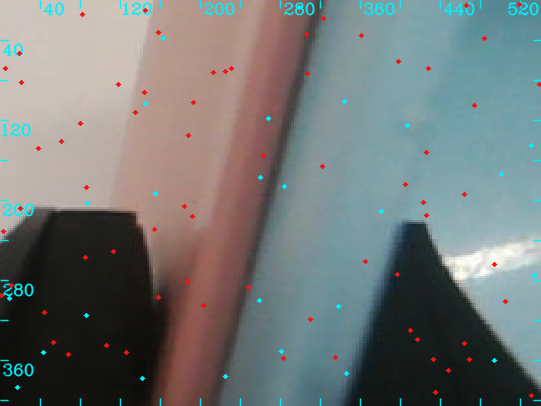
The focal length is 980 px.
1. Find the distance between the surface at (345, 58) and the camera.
7.3 cm
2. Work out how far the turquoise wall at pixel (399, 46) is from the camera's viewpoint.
6.7 cm
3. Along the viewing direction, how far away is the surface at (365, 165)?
7.0 cm
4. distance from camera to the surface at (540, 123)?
19.2 cm
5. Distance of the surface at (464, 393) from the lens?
8.5 cm
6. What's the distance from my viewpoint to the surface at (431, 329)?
9.2 cm
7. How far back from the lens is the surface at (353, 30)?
7.3 cm
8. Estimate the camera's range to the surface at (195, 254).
9.1 cm
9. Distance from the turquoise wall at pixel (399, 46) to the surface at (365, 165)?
0.9 cm
